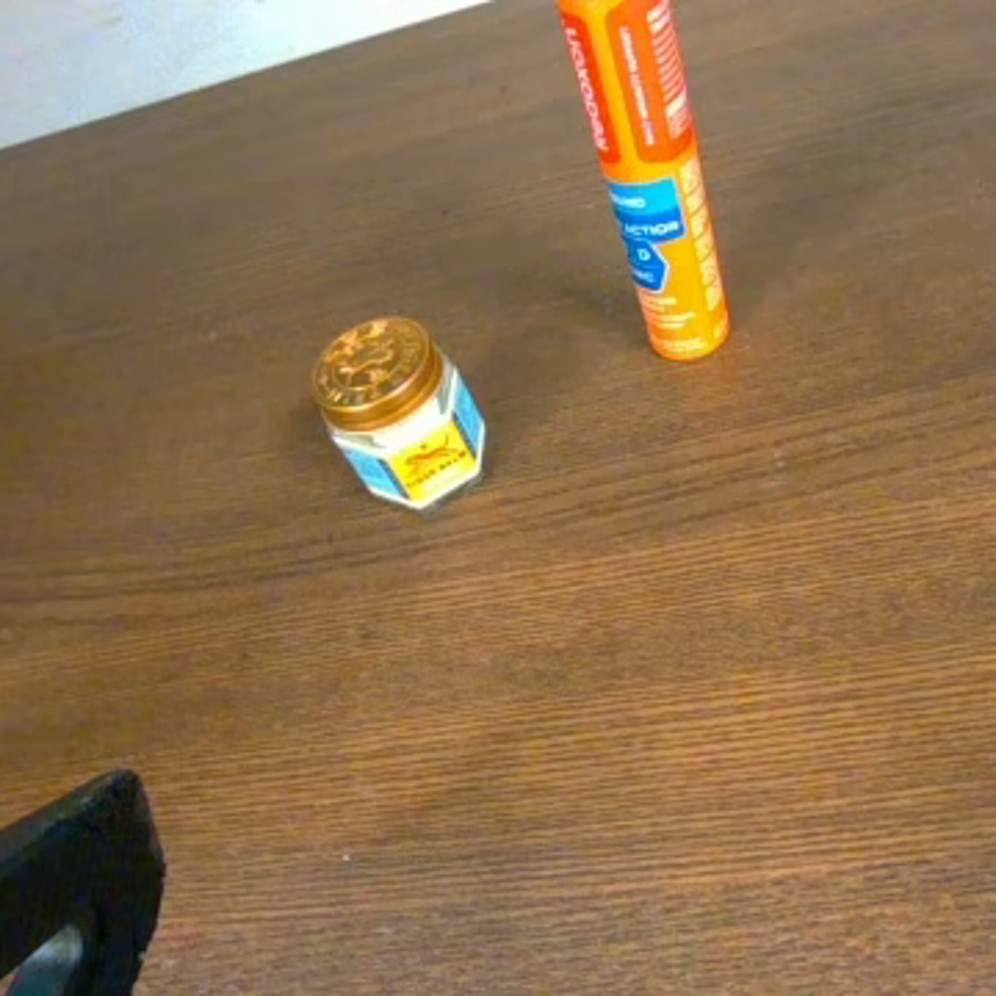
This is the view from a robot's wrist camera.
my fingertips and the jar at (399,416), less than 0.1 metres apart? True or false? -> False.
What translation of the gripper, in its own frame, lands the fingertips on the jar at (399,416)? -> 0.059 metres left, 0.021 metres down, 0.176 metres forward.
